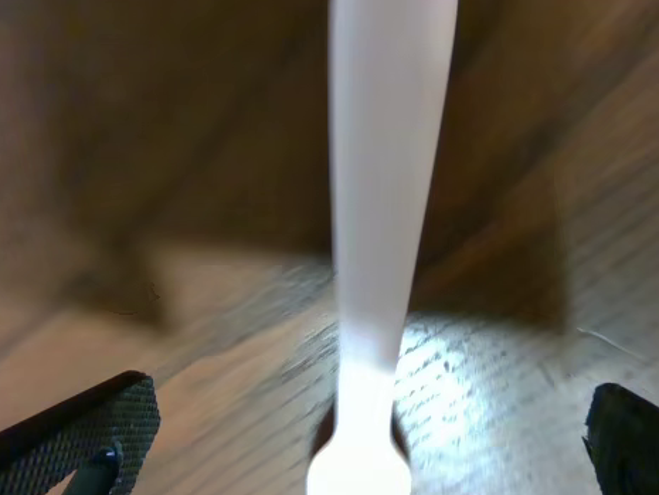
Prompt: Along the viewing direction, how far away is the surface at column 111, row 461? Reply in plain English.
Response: From the look of it, the surface at column 111, row 461 is 8.5 centimetres from the camera.

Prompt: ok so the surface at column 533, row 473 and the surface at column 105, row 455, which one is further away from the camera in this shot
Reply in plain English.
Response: Of the surface at column 533, row 473 and the surface at column 105, row 455, the more remote from the camera is the surface at column 533, row 473.

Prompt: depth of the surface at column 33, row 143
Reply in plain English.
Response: The surface at column 33, row 143 has a depth from the camera of 10.5 centimetres.

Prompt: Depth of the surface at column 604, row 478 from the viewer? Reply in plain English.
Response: The camera is separated from the surface at column 604, row 478 by 8.5 centimetres.

